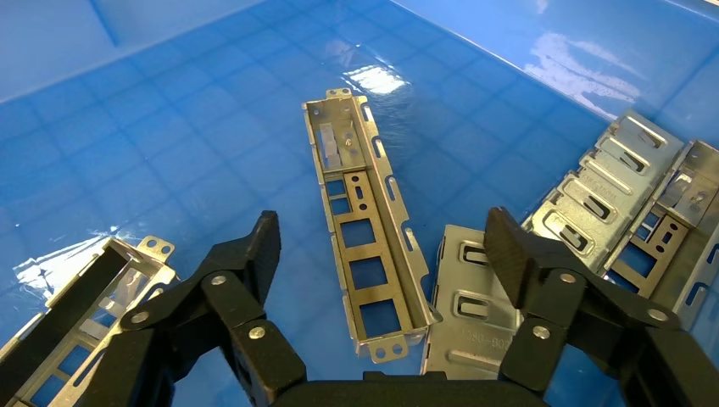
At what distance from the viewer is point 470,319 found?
14.9cm

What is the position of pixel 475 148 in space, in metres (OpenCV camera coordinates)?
(0.070, -0.036, 0.226)

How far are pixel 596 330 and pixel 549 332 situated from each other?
0.027 m

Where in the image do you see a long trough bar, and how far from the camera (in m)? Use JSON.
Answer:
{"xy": [68, 316], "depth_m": 0.147}

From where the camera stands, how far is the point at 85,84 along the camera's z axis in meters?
0.254

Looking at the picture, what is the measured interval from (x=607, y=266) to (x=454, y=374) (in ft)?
0.294

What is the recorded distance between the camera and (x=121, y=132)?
230 mm

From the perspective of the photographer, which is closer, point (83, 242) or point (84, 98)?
point (83, 242)

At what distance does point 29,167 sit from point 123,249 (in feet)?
0.388

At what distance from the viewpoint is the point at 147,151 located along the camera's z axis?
0.726ft

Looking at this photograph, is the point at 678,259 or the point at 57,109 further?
the point at 57,109

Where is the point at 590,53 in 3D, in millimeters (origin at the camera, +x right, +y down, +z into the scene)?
(143, -96, 228)

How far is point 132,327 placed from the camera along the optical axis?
9.4 cm

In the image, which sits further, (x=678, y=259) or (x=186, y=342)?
(x=678, y=259)

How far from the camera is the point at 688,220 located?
0.607 feet

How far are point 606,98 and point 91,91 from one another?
1.124ft

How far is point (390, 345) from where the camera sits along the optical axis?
0.463ft

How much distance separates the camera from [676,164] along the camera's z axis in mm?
197
